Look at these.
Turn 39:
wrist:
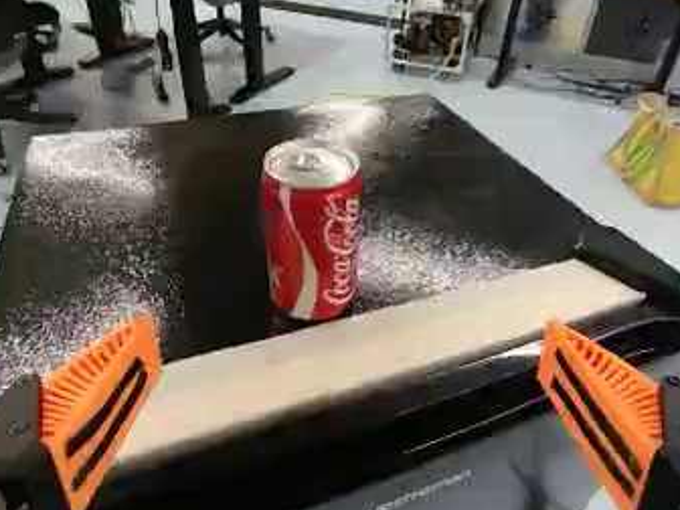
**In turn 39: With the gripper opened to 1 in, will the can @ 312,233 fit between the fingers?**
No.

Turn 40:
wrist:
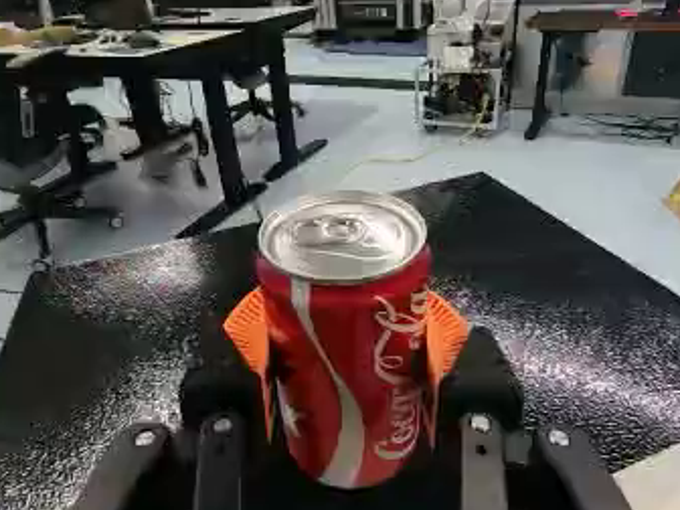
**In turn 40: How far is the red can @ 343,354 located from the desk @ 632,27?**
Around 114.5 in, point to point.

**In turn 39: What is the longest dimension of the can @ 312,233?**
close to 4.6 in

